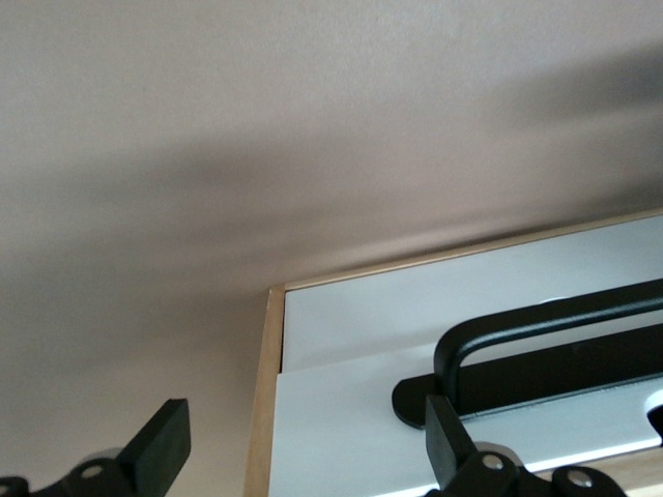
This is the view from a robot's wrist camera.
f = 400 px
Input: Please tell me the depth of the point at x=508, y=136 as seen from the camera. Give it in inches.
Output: About 11.2 inches.
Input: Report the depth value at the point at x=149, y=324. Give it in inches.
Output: About 12.2 inches.
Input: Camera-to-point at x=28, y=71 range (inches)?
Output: About 9.3 inches.
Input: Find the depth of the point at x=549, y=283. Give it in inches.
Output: About 10.1 inches.
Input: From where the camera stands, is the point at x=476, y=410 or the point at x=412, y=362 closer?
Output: The point at x=476, y=410.
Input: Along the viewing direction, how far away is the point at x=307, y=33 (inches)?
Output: About 9.7 inches.
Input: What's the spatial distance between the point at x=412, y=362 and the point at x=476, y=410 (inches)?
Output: About 1.8 inches.
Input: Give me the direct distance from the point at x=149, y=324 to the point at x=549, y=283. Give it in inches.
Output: About 11.4 inches.
